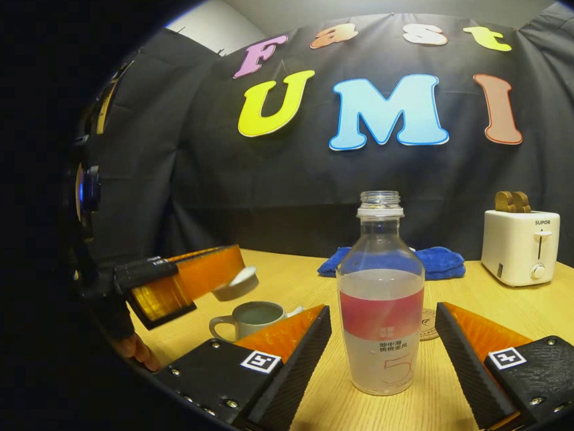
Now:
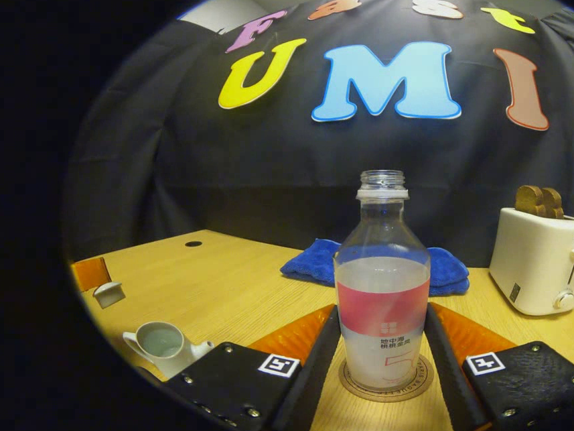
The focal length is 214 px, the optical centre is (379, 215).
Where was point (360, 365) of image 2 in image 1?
moved
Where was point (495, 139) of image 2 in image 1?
[478, 156]
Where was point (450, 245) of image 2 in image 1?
[449, 243]
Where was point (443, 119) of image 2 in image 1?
[435, 144]
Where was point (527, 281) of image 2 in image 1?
[507, 260]
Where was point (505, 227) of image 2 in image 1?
[488, 224]
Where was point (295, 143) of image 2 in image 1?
[316, 168]
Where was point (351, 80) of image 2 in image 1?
[359, 114]
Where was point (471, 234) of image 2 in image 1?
[465, 233]
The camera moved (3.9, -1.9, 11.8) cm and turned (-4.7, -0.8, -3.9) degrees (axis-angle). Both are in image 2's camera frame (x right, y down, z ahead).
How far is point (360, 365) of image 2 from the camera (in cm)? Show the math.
Same point in image 1: it moved, so can't triangulate
Estimated depth ≈ 11.3 cm
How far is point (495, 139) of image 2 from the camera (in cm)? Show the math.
Same point in image 1: (478, 156)
Lens distortion: too large to triangulate
Estimated depth ≈ 39.3 cm
